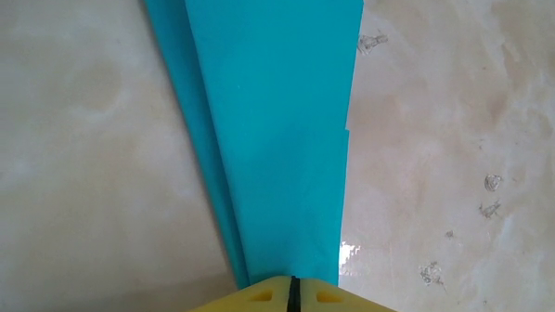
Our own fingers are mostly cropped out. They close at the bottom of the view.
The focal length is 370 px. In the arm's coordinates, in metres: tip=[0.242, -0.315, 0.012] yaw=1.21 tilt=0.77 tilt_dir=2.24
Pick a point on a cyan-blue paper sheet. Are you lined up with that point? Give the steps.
Cyan-blue paper sheet: at (256, 16)
Going straight down, the gripper lands at: (288, 295)
Offset right in the image ≈ -0.013 m
Offset up in the image ≈ 0.073 m
Image right, in the arm's axes = (cos(yaw), sin(yaw)) = (cos(1.21), sin(1.21)) = (0.353, 0.936)
Image up, in the arm's axes = (-sin(yaw), cos(yaw)) = (-0.936, 0.353)
Move = offset right × image right + offset up × image up = -0.013 × (0.353, 0.936) + 0.073 × (-0.936, 0.353) = (-0.073, 0.014) m
Target = tip + move = (0.242, -0.315) + (-0.073, 0.014) = (0.169, -0.301) m
Length of the move = √((-0.073)² + 0.014²) = 0.074 m
Lined up (within 0.02 m)? 0.074 ≥ 0.02, so no
